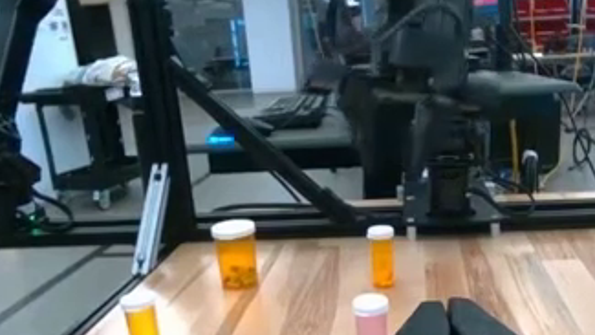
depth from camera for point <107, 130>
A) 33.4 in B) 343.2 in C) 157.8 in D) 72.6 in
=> C
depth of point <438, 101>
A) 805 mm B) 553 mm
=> B
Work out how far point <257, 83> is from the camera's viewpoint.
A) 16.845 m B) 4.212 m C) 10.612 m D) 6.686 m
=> B
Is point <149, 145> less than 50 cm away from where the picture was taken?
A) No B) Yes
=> A
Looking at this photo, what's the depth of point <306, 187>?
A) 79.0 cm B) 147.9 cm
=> A
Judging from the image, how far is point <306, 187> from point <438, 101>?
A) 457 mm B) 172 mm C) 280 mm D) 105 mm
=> C
